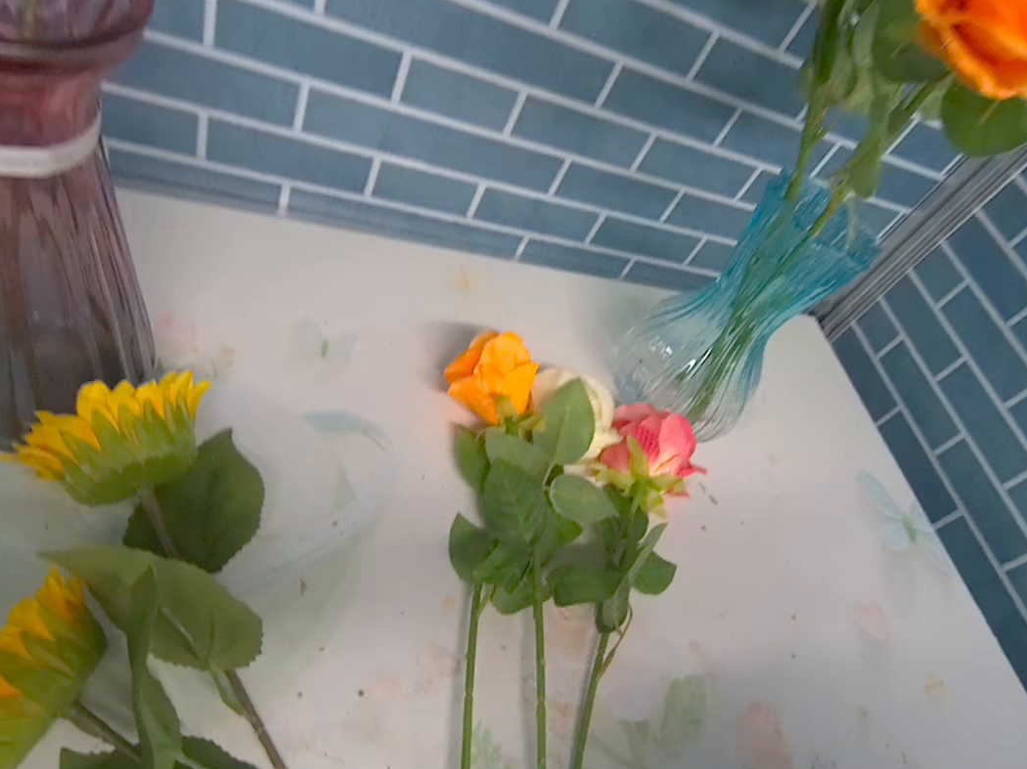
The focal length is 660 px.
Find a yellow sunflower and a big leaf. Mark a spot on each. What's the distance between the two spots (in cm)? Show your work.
Yellow sunflower: pixel (112, 448), depth ≈ 30.6 cm
Big leaf: pixel (216, 496), depth ≈ 34.2 cm
Gap across the image ≈ 4.1 cm
Depth gap = 34.2 - 30.6 = 3.6 cm
Straight-line distance = √(gap across the image² + depth gap²) = √(4.1² + 3.6²) = 5.5 cm
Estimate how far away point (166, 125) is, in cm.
44.5
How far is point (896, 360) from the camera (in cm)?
72.0
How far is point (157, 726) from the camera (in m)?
0.264
